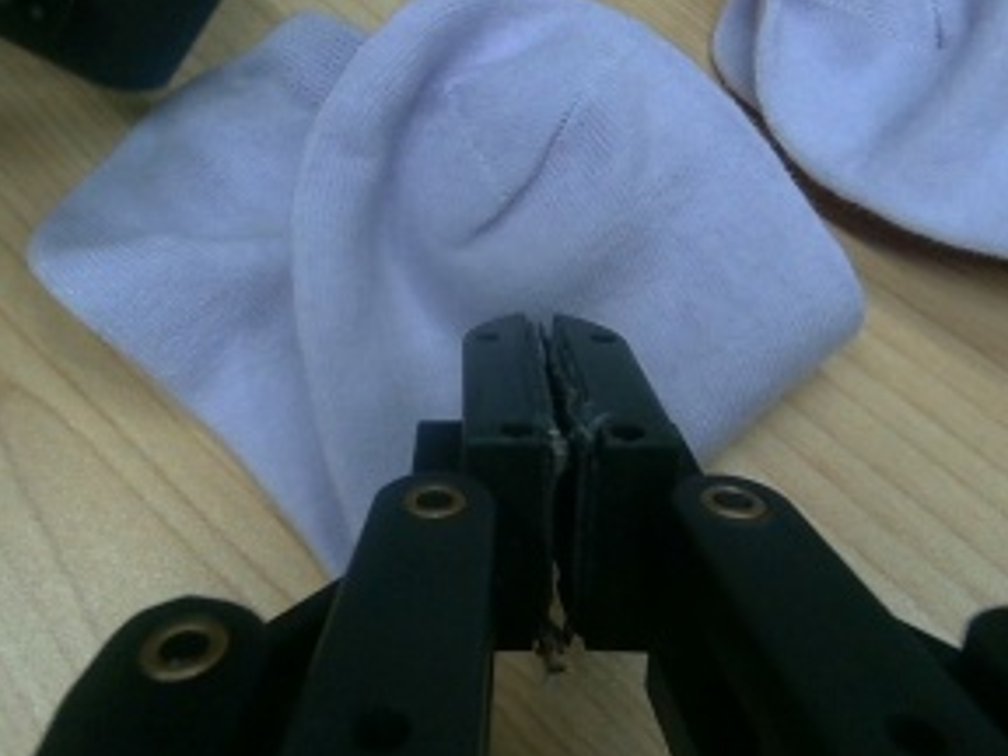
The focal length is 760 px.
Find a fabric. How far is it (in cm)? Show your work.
Pixel: (453, 173)
Edges: (238, 453), (688, 63)
Size in the image = sqrt((688 - 238)^2 + (453 - 63)^2) = 595 px
Real size ≈ 8.3 cm
Depth = focal length * real size / size in the image = 760 * 8.3 / 595 = 10.6 cm
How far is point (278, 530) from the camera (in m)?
0.106
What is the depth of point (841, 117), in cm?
13.0
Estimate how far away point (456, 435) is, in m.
0.085
